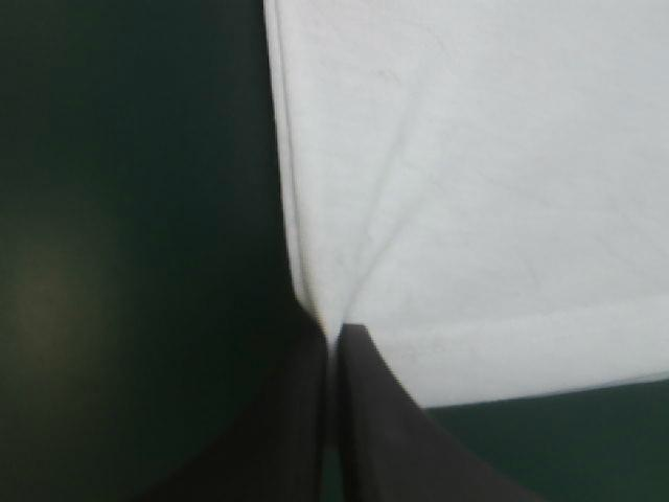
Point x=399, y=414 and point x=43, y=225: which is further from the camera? For point x=399, y=414 versus point x=43, y=225, the deeper object is point x=43, y=225.
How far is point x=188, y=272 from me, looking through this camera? Point x=188, y=272 is at a depth of 17.6 cm.
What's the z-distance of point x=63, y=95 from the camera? Seen from the camera, point x=63, y=95 lies at a depth of 17.4 cm.
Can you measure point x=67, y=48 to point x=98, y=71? The estimated distance from point x=98, y=71 to point x=67, y=48 is 1.3 cm.
